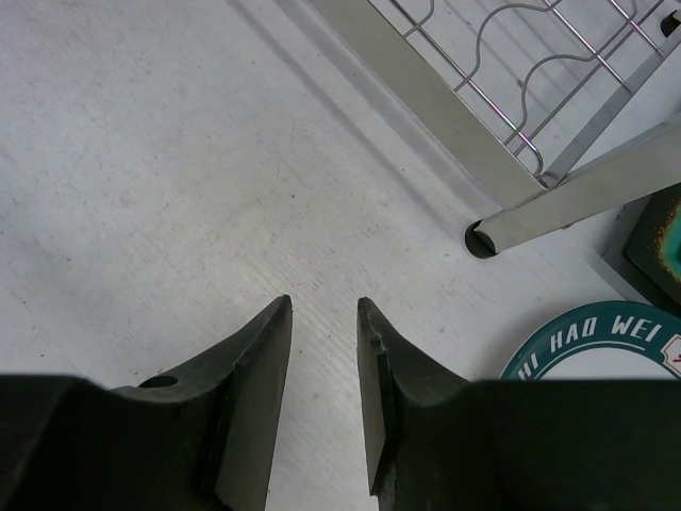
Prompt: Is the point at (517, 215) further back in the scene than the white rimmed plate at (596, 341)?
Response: no

